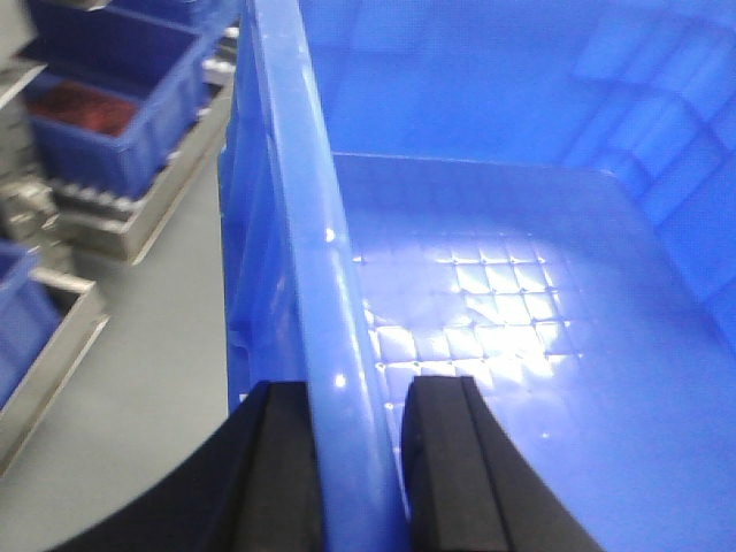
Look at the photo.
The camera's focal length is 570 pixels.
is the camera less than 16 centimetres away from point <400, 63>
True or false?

false

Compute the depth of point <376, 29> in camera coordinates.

about 30.3 centimetres

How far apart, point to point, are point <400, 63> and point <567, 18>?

about 9.5 centimetres

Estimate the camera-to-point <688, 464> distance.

about 30.6 centimetres

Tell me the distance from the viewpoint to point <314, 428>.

about 9.7 centimetres

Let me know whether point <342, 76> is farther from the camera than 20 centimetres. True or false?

true

